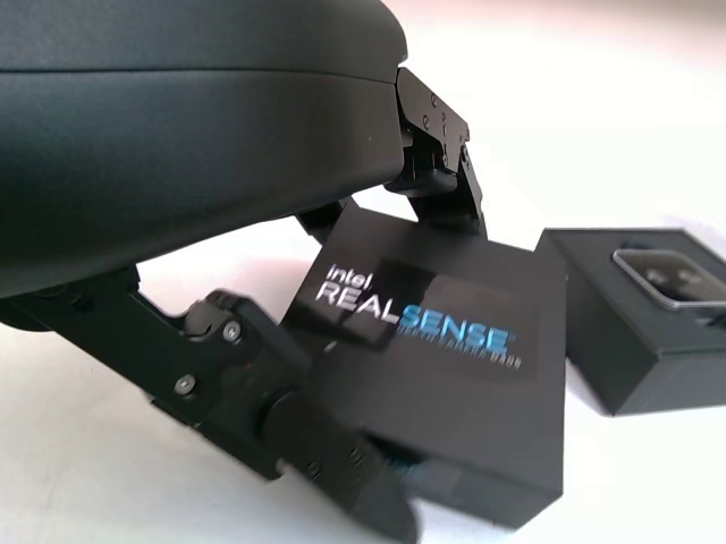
Distance of pixel 631,492 from the lens?
~6.4 inches
Please tell me the depth of pixel 86,485 as seen from the camera.
~5.7 inches
What's the distance to pixel 547,215 from the camera position?
~12.4 inches
camera to pixel 78,444 distance pls
~6.1 inches
What is the distance between the camera and pixel 625,513?
~6.2 inches
At what distance from the camera does pixel 237,275 appear?
~9.2 inches
